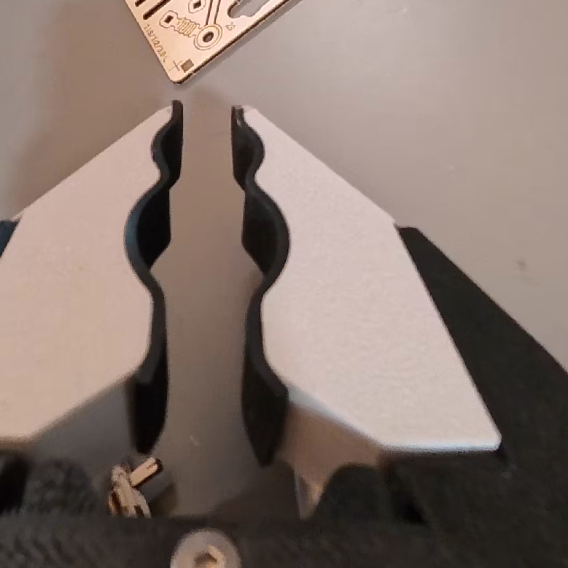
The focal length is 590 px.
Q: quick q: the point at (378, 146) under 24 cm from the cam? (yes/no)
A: Yes
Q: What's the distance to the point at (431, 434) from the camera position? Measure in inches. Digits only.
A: 2.8
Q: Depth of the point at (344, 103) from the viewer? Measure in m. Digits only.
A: 0.172
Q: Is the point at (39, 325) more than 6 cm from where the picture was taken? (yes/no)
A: Yes
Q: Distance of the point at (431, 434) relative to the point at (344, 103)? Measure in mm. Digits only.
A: 123
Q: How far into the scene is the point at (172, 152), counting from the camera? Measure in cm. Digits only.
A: 11.9
